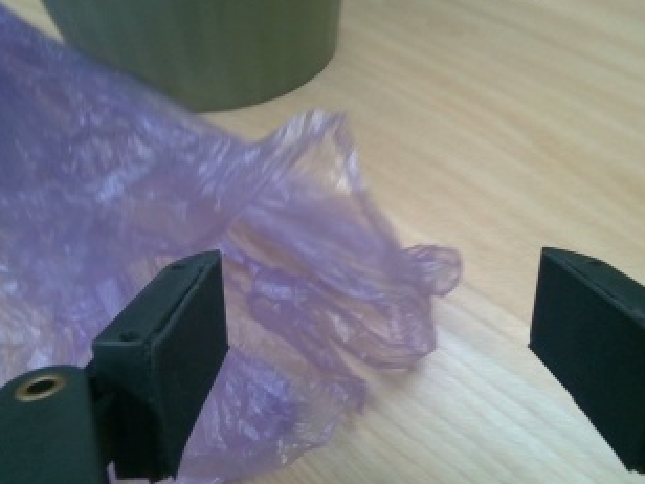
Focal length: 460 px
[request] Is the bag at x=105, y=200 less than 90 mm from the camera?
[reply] nope
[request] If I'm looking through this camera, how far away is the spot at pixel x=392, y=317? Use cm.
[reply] Somewhere near 17.5 cm.
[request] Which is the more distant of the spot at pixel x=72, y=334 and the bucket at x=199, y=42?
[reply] The bucket at x=199, y=42 is more distant.
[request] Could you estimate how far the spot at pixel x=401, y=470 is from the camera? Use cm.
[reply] I'd estimate 14.4 cm.
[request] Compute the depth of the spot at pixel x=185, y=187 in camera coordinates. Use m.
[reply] Somewhere near 0.214 m.
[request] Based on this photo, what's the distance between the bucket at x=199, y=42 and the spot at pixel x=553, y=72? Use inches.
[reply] ~8.3 in
